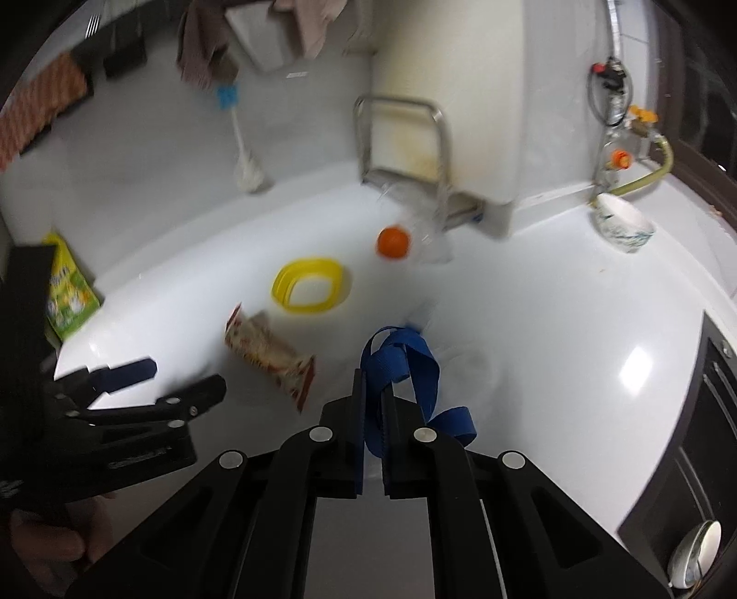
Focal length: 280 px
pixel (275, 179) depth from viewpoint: 16.1 inches
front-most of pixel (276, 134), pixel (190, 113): Pixel (190, 113)
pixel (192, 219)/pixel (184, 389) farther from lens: Pixel (192, 219)
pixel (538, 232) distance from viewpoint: 13.7 inches
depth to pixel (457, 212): 13.7 inches
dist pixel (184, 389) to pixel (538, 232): 17.4 inches
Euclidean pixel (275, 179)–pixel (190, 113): 7.4 inches
